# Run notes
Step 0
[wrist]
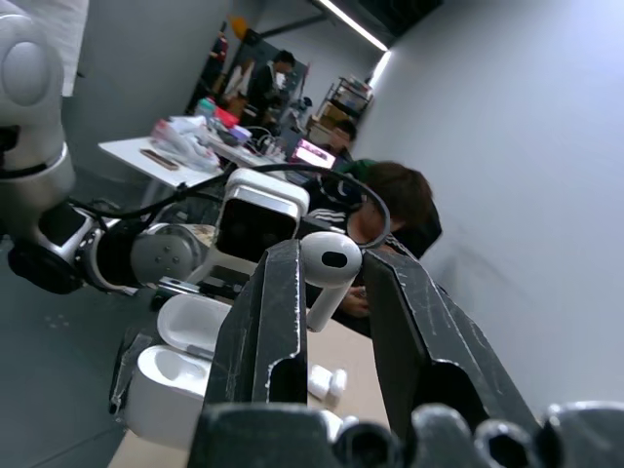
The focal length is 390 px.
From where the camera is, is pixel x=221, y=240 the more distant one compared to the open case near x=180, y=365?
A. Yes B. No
A. Yes

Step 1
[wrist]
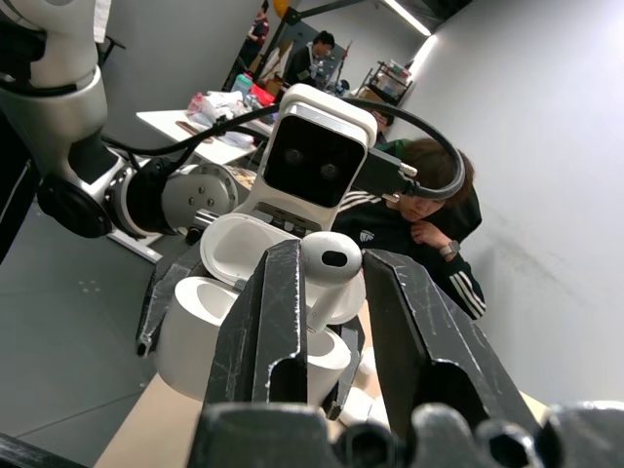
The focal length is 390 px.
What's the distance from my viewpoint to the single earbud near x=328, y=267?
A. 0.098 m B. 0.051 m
A. 0.098 m

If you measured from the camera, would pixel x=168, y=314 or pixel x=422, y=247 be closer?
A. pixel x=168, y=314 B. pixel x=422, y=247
A. pixel x=168, y=314

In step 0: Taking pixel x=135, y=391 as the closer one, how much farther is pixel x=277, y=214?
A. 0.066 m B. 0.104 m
A. 0.066 m

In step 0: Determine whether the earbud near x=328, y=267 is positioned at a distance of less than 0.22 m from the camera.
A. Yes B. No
A. Yes

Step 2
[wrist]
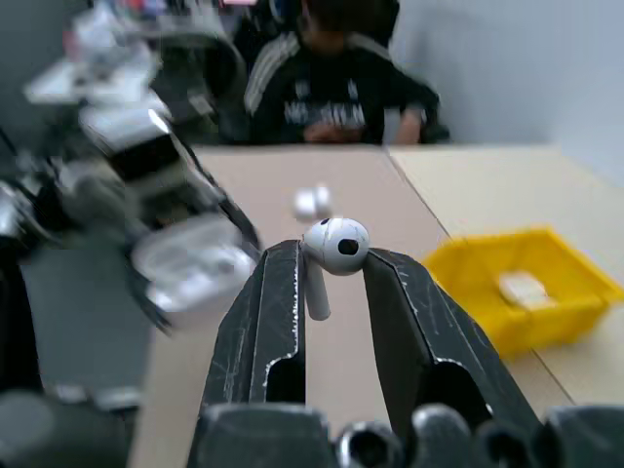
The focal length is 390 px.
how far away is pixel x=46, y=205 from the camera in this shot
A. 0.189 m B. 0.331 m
B. 0.331 m

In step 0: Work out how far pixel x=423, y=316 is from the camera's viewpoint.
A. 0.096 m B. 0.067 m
B. 0.067 m

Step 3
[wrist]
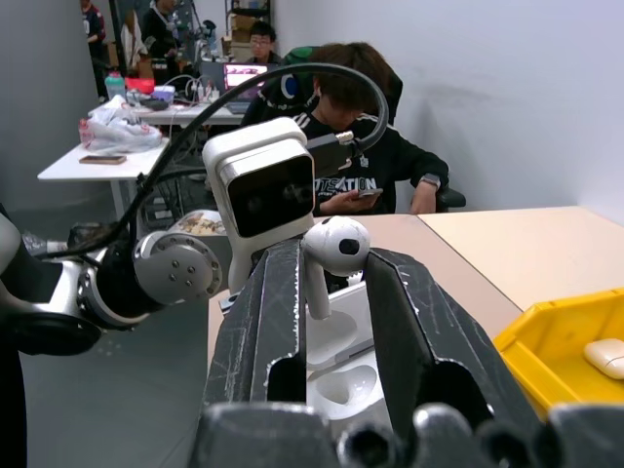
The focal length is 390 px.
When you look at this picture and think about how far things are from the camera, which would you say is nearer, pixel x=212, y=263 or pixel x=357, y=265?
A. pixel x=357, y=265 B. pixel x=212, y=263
A. pixel x=357, y=265

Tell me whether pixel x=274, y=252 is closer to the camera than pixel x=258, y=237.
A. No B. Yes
B. Yes

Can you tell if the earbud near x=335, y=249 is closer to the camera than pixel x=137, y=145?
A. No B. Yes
B. Yes

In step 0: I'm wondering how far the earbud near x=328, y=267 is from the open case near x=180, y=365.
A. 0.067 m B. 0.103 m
A. 0.067 m

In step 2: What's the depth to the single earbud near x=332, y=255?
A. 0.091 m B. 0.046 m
A. 0.091 m

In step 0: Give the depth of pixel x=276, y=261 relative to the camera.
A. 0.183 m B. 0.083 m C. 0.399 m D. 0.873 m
B. 0.083 m

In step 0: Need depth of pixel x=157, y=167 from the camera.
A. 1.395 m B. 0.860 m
A. 1.395 m

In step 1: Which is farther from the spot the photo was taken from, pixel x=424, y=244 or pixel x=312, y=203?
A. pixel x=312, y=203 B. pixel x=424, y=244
B. pixel x=424, y=244

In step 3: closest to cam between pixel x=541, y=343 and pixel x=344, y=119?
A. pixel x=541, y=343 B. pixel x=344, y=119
A. pixel x=541, y=343

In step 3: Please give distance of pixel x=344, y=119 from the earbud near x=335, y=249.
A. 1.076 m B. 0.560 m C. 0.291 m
A. 1.076 m

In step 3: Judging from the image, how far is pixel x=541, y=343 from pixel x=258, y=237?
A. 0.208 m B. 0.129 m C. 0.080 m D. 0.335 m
D. 0.335 m

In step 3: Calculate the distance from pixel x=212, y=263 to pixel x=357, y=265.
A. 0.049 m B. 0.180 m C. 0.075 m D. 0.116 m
B. 0.180 m

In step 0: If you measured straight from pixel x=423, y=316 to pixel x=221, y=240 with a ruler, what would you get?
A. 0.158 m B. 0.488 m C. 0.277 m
A. 0.158 m

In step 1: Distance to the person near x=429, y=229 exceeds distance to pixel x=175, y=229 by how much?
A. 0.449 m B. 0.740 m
B. 0.740 m

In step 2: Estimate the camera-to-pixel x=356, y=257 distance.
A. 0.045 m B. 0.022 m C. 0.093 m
C. 0.093 m

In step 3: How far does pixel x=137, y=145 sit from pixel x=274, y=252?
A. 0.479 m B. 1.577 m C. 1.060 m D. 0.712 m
B. 1.577 m

